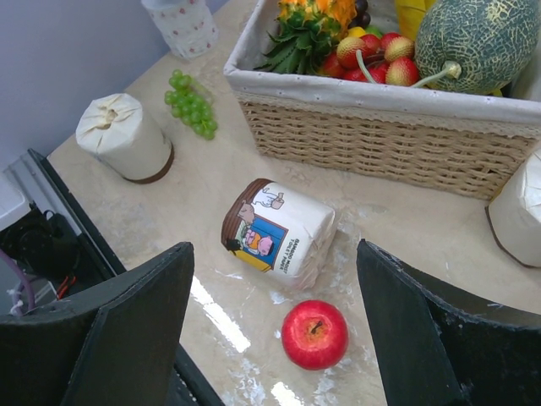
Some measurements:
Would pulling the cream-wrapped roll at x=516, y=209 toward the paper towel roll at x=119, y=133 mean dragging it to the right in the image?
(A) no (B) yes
A
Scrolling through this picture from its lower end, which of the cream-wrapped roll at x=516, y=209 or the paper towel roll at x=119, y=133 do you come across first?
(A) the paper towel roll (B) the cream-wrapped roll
B
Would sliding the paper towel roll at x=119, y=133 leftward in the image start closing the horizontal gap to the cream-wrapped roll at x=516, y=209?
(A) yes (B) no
B
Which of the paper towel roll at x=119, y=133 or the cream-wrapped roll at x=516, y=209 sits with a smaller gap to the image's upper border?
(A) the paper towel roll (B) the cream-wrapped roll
A
